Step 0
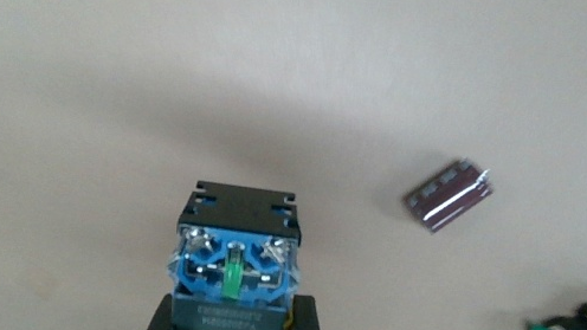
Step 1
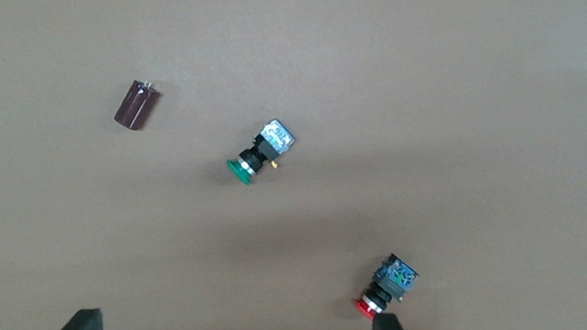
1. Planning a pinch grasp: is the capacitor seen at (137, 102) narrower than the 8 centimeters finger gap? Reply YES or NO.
YES
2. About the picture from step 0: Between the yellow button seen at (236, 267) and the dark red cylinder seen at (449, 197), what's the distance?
about 22.3 centimeters
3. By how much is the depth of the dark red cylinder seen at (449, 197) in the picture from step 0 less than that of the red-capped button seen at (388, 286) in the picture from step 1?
22.2 centimeters
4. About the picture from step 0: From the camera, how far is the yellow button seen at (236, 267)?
about 13.4 centimeters
